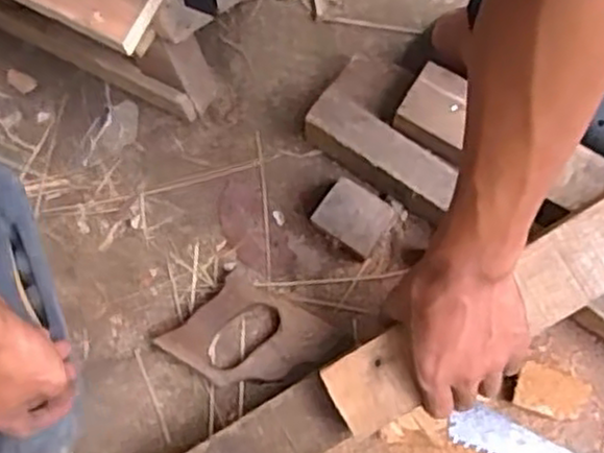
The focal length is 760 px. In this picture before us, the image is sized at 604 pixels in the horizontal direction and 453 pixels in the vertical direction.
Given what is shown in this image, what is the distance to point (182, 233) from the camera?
72.5cm

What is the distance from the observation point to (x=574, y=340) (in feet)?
2.254

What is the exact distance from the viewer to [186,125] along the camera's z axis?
754mm

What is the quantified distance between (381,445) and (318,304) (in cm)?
13.5

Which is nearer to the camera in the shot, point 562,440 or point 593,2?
point 593,2

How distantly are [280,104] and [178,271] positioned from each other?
0.192 metres

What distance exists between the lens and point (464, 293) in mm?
496

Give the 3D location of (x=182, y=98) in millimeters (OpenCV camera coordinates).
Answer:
(-112, -120, 711)

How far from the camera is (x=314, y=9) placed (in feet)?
2.537

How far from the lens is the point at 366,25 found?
76.9 cm

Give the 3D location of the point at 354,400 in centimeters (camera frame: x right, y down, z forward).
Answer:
(3.9, 12.9, 56.4)

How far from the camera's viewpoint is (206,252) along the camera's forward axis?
71.9 cm

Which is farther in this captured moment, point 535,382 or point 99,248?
point 99,248

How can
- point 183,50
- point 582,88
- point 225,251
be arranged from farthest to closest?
point 225,251, point 183,50, point 582,88

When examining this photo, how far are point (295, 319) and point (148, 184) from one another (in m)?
0.201

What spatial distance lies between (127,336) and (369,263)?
235 millimetres

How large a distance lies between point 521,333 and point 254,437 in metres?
0.225

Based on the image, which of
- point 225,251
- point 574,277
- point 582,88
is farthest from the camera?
point 225,251

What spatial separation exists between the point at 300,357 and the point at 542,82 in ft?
1.243

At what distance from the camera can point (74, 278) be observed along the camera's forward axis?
73.0cm

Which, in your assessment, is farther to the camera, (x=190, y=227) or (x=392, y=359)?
(x=190, y=227)

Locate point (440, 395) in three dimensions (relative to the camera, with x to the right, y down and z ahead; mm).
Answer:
(97, 118, 533)

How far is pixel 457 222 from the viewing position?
0.458 metres
